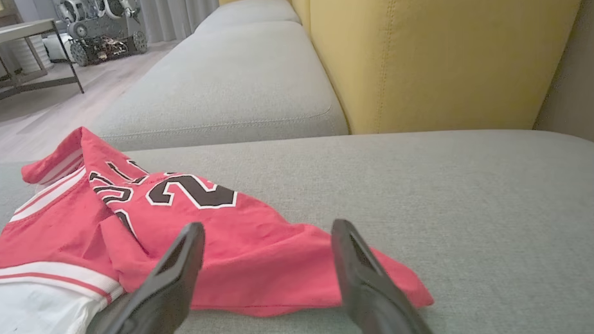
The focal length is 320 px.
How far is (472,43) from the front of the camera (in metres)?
0.521

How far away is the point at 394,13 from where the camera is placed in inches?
20.13

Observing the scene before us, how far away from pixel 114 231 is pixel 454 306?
10.05 inches

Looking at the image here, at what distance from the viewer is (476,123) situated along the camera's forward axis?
0.590m

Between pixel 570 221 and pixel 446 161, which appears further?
pixel 446 161

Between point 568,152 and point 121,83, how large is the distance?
247.8cm

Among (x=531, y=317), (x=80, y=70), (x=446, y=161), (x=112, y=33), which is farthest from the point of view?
(x=112, y=33)

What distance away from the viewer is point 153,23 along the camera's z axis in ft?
11.246

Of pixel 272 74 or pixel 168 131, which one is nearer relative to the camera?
pixel 168 131

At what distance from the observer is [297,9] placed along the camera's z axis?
193.9 centimetres

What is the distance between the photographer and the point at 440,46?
0.521m

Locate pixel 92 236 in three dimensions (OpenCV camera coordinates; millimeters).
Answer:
(-166, 56, 238)

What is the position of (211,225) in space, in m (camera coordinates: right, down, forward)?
(-0.066, 0.046, 0.238)

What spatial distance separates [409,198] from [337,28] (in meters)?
0.607

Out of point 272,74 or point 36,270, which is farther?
point 272,74

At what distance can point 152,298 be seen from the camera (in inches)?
2.78

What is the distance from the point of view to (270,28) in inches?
52.42

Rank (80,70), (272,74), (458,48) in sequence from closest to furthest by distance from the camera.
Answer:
1. (458,48)
2. (272,74)
3. (80,70)

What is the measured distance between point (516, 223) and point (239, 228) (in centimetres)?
23.8

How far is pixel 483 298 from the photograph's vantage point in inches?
8.76

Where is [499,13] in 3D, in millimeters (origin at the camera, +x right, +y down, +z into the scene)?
(286, -217, 500)

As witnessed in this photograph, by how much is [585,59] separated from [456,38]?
0.202m

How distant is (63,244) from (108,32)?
337.8cm
